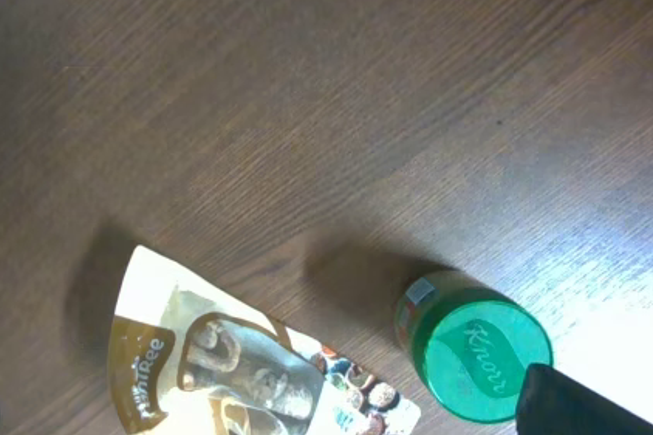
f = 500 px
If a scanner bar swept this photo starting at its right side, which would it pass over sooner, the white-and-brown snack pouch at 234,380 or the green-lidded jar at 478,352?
the green-lidded jar
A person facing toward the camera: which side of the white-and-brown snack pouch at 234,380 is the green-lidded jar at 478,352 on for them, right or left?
left
